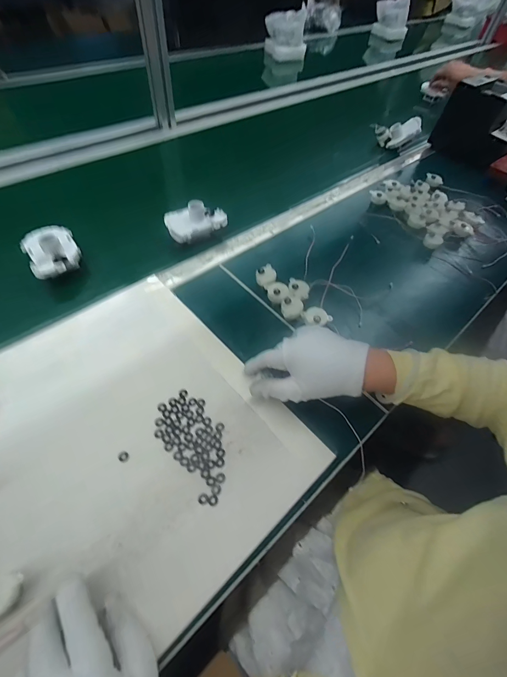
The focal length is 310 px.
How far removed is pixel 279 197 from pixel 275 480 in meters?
0.73

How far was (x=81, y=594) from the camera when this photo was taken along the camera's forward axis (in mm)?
248

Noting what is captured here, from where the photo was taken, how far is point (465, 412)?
1.173 ft

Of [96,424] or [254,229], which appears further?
[254,229]

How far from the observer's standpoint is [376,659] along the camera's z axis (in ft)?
0.68

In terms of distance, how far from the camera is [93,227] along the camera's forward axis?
33.12 inches

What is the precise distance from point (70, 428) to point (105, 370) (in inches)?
3.09

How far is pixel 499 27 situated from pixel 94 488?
2.22 m

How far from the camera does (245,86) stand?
1.30 meters

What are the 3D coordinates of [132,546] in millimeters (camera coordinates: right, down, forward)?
(-116, 198, 294)

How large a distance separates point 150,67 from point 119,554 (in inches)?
36.33

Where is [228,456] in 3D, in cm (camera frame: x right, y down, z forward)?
(-2.9, 13.4, 35.1)

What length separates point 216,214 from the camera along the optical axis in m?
0.56

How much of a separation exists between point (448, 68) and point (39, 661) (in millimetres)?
1493

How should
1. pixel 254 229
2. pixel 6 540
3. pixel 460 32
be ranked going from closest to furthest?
pixel 6 540 < pixel 254 229 < pixel 460 32

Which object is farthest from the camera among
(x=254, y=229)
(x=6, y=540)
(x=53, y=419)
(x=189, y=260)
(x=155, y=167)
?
(x=155, y=167)

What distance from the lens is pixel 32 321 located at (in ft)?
4.98

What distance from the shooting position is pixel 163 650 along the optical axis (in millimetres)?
251

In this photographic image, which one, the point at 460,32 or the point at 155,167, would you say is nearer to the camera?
the point at 155,167

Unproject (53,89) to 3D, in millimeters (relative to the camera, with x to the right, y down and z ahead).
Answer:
(-475, -591, 731)

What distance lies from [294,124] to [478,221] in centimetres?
46.2

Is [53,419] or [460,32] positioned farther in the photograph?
[460,32]

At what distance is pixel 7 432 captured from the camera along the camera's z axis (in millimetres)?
357
